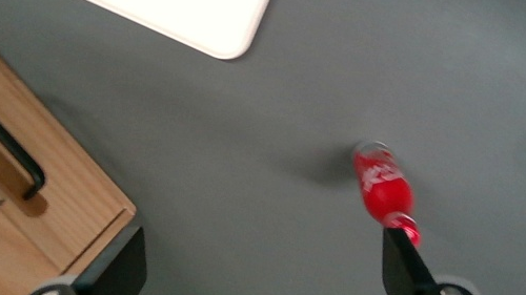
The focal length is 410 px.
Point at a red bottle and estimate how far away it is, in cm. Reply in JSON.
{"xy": [383, 185], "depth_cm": 41.5}
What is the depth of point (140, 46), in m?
0.520
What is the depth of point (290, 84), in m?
0.521
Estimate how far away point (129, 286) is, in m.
0.130
